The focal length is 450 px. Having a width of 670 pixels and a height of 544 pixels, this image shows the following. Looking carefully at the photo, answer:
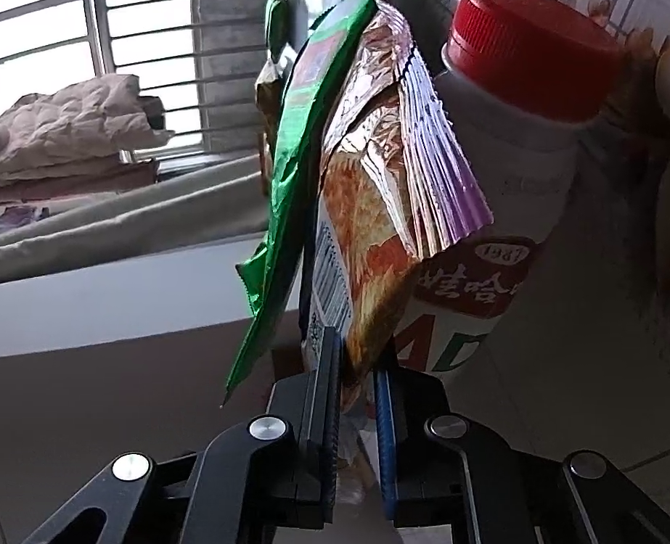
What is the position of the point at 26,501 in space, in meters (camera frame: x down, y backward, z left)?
(0.947, -1.293, 1.241)

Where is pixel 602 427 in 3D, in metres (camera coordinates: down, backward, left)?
(0.055, -0.126, -0.090)

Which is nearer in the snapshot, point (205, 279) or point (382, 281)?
point (382, 281)

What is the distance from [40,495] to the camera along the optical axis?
1.330m

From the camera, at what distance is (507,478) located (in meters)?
0.066

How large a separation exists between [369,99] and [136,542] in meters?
0.114

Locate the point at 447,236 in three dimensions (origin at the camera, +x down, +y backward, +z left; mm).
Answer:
(-6, -80, -21)

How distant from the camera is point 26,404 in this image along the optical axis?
4.091 ft

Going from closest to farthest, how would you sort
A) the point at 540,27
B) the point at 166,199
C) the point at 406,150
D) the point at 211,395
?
1. the point at 540,27
2. the point at 406,150
3. the point at 211,395
4. the point at 166,199

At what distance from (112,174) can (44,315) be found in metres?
0.834

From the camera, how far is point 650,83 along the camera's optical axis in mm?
82

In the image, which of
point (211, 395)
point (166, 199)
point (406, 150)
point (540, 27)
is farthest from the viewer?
point (166, 199)

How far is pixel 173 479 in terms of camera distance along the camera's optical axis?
75 mm

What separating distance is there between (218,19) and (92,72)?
2.455 ft

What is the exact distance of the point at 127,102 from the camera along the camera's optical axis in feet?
5.698

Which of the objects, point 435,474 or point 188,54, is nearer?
point 435,474

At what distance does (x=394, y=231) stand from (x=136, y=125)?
193.7 centimetres

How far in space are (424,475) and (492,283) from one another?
0.060 metres

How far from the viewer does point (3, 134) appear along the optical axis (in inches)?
61.13

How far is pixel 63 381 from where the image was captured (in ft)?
4.054

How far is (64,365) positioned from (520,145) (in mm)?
1469

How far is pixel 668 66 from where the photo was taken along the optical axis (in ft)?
0.243

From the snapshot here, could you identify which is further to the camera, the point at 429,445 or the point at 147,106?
the point at 147,106
